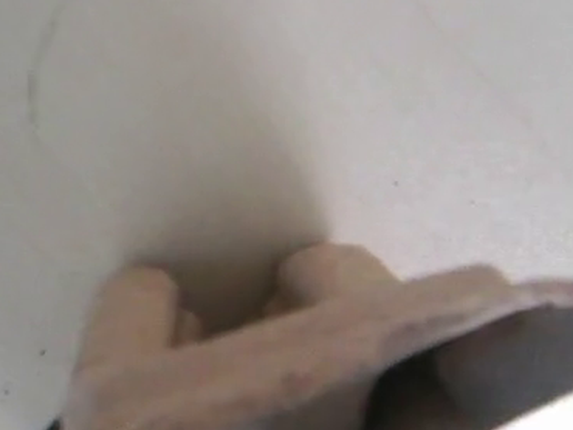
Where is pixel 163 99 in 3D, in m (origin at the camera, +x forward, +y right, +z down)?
(0.111, -0.018, -0.017)

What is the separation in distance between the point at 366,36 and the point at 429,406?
5.3 cm

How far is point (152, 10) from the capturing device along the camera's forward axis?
10.3 centimetres

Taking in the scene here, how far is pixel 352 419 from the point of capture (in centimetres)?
9.0

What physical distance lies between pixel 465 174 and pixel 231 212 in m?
0.040

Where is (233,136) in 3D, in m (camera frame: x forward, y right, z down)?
(0.117, -0.008, -0.012)

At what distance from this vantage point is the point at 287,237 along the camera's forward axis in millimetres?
131

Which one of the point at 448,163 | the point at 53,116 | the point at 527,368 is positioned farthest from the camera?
the point at 448,163

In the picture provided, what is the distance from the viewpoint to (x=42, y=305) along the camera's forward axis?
12.9cm

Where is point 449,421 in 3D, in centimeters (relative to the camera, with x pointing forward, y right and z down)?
(9.4, 2.0, 2.5)

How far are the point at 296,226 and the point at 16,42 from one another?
54 millimetres

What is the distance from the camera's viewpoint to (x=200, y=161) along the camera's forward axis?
0.389 ft

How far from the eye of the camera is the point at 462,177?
13.2cm

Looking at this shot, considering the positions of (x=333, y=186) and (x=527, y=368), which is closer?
(x=527, y=368)

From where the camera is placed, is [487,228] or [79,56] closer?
[79,56]

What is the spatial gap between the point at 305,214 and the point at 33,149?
0.149 ft

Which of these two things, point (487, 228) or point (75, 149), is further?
point (487, 228)

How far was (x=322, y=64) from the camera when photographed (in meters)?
0.114

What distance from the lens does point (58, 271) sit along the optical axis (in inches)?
4.93

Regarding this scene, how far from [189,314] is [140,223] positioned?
0.021 metres

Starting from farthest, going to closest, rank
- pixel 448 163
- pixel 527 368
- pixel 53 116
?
pixel 448 163 → pixel 53 116 → pixel 527 368

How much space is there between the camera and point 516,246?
5.69 inches
